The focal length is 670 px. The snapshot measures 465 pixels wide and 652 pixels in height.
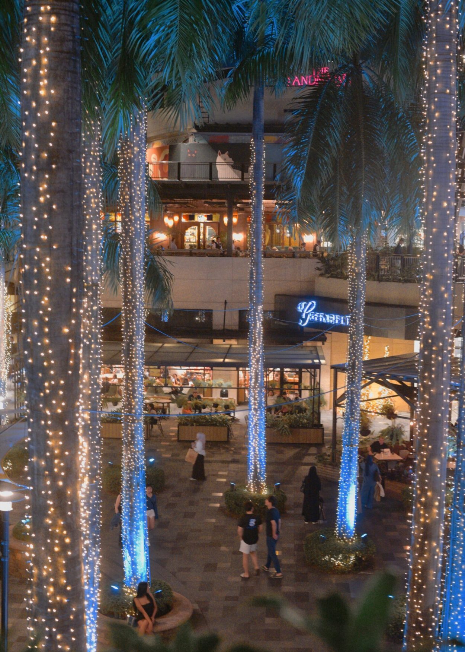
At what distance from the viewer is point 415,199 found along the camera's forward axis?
11273mm

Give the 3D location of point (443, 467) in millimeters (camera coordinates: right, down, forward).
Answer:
(2205, 1476, 7035)

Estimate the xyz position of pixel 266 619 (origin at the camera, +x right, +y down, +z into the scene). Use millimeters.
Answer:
(488, 4194, 9672)

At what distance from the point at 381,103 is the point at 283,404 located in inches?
354

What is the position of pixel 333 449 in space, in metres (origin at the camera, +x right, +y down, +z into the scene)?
(2.60, 3.16, 17.34)

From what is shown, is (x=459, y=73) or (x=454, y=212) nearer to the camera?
(x=454, y=212)

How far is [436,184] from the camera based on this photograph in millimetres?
6941

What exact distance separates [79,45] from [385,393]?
65.2 ft

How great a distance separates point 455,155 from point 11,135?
5189mm

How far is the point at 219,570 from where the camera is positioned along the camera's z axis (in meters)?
11.4

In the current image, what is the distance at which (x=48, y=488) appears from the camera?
4539 mm

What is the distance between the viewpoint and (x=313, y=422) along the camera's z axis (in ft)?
66.0

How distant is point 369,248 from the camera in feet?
73.9

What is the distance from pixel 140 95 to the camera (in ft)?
22.0

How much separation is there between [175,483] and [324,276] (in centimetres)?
1126

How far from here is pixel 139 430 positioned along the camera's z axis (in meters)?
9.88

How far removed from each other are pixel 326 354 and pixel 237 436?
534 centimetres

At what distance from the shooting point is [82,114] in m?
5.98

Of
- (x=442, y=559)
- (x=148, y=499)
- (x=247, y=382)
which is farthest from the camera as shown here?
(x=247, y=382)

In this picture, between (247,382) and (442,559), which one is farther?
(247,382)

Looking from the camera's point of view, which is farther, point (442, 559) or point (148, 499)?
point (148, 499)

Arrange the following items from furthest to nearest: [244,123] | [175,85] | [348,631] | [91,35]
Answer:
[244,123] → [175,85] → [91,35] → [348,631]

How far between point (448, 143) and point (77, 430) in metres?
4.72
